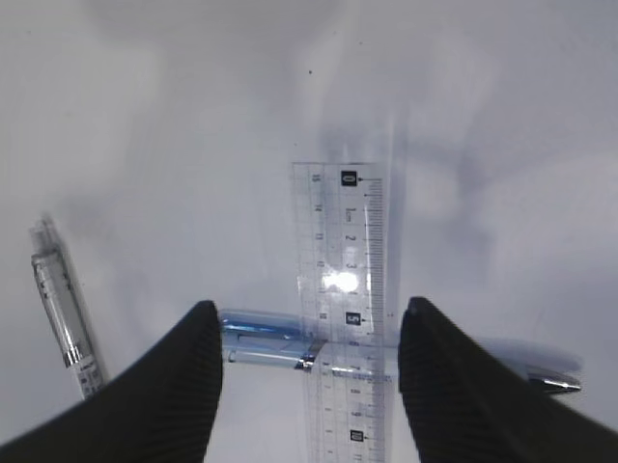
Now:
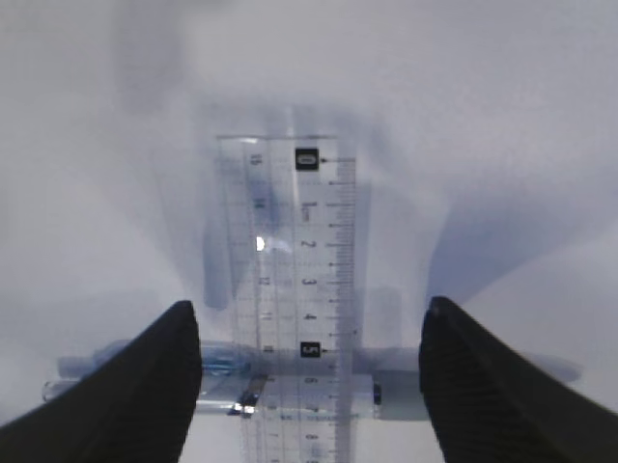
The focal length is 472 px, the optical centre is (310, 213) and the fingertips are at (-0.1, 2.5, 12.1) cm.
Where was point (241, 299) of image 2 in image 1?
[305, 277]
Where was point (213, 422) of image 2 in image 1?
[285, 378]
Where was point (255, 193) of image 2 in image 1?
[315, 201]
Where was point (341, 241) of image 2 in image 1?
[373, 237]
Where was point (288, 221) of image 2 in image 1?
[336, 221]
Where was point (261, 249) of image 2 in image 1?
[318, 240]
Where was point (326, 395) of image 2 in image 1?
[365, 357]
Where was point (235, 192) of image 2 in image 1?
[302, 200]
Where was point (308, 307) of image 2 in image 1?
[351, 285]
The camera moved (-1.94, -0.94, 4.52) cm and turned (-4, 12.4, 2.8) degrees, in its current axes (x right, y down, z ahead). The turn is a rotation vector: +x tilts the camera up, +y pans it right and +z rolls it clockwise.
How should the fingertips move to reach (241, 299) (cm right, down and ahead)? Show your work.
Same point in image 1: (305, 277)
Lens distortion: small
Without the rotation = (305, 277) rotated by (4, -12.4, -2.8) degrees = (204, 247)
Shift in y = 247 - 299 = -52 px
Pixels from centre = 247 - 213 = 34 px
Depth = (focal length × move down - pixels from centre × move ahead) / shift = (472 × (-0.94) - 34 × 4.52) / (-52) = (-443.68 - 153.68) / (-52) = -597.36 / (-52) = 11.5 cm
Right of the camera = (x - centre x) × depth / focal length = (241 - 310) × 11.5 / 472 = -1.7 cm
Down from the camera = (y - centre y) × depth / focal length = (299 - 213) × 11.5 / 472 = 2.1 cm
Offset = (right, down, depth) - fingertips = (-1.7, 2.1, 11.5) - (-0.1, 2.5, 12.1) = (-1.6, -0.4, -0.6) cm
Between the fingers? yes
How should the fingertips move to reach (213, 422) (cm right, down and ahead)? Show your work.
Same point in image 1: (285, 378)
Lens distortion: small
Without the rotation = (285, 378) rotated by (4, -12.4, -2.8) degrees = (189, 350)
Shift in y = 350 - 422 = -72 px
Pixels from centre = 350 - 213 = 137 px
Depth = (focal length × move down - pixels from centre × move ahead) / shift = (472 × (-0.94) - 137 × 4.52) / (-72) = (-443.68 - 619.24) / (-72) = -1062.92 / (-72) = 14.8 cm
Right of the camera = (x - centre x) × depth / focal length = (213 - 310) × 14.8 / 472 = -3.0 cm
Down from the camera = (y - centre y) × depth / focal length = (422 - 213) × 14.8 / 472 = 6.6 cm
Offset = (right, down, depth) - fingertips = (-3.0, 6.6, 14.8) - (-0.1, 2.5, 12.1) = (-2.9, 4.1, 2.7) cm
Between the fingers? no
